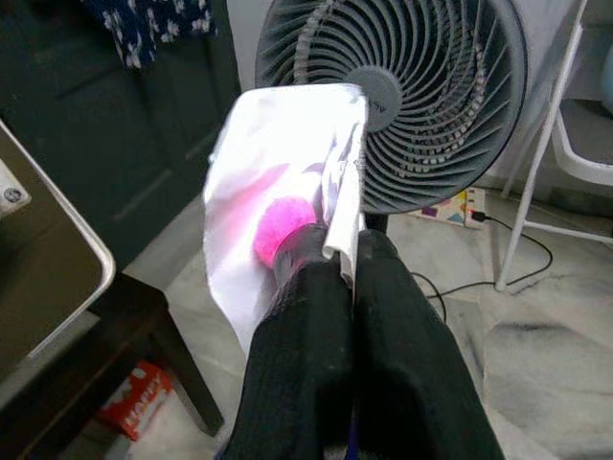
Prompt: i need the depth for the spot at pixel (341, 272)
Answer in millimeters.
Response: approximately 71 mm

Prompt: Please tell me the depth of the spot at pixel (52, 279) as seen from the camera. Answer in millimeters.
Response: approximately 362 mm

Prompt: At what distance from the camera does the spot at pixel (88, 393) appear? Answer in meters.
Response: approximately 0.438 m

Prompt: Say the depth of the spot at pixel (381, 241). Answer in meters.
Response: approximately 0.090 m

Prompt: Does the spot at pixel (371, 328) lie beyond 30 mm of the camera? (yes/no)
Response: yes

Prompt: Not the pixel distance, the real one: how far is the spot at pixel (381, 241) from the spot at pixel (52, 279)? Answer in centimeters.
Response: approximately 37.3 cm

